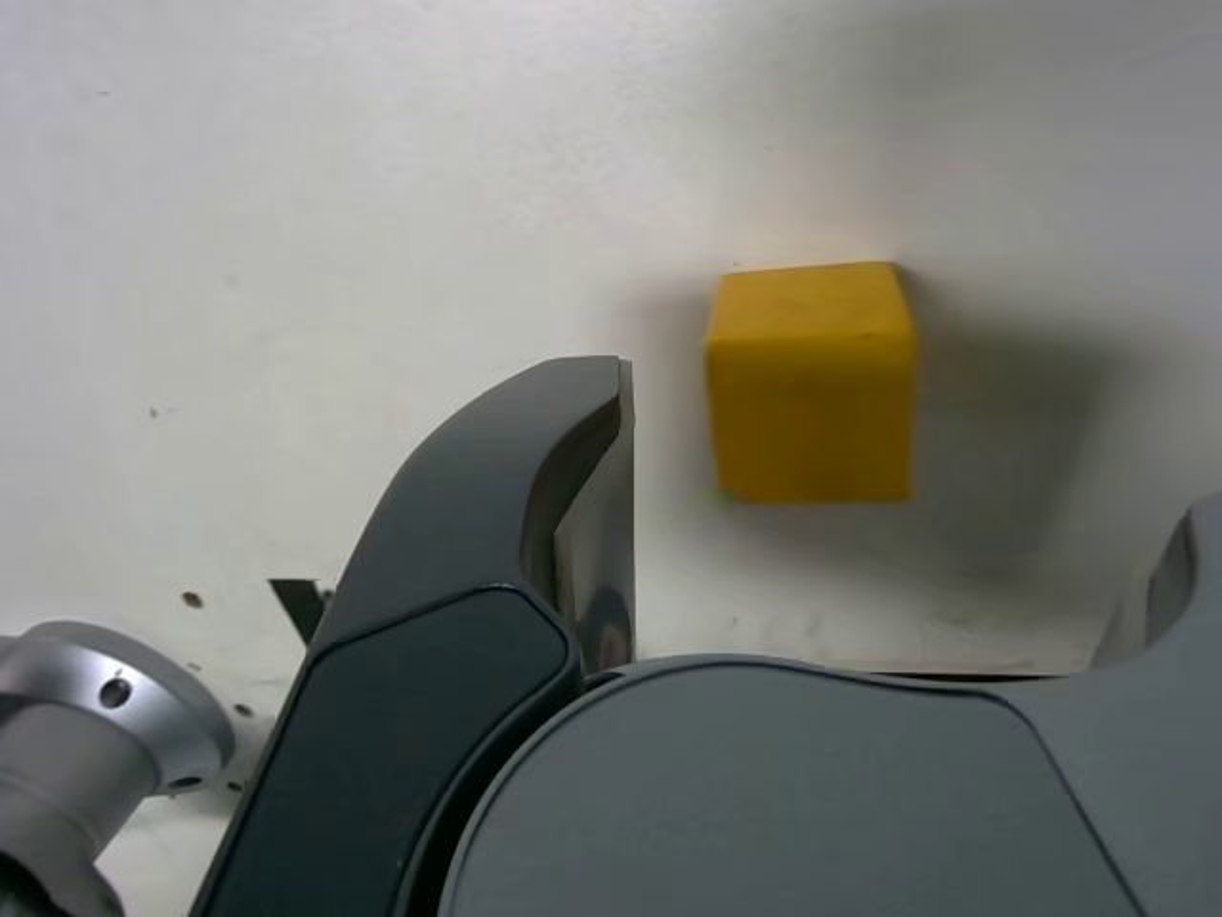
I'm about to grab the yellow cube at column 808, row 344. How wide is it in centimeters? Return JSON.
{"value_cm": 3.8}
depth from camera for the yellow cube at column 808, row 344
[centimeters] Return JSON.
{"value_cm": 13.9}
